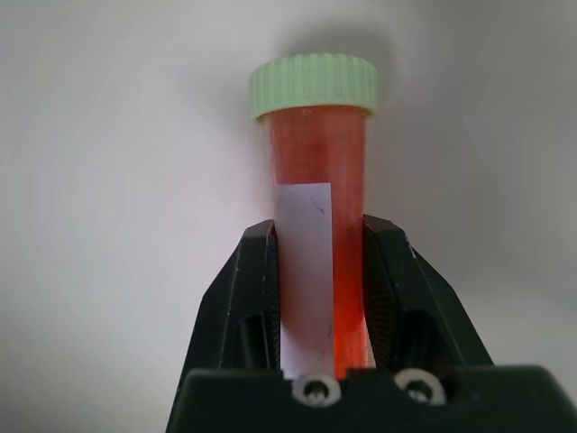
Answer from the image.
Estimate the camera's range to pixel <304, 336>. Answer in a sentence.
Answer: The range from the camera to pixel <304, 336> is 0.088 metres.
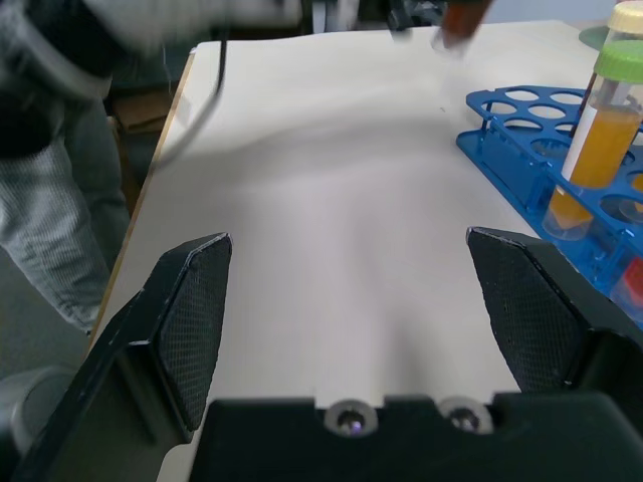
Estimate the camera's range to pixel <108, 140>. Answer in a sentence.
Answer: The range from the camera to pixel <108, 140> is 0.858 metres.
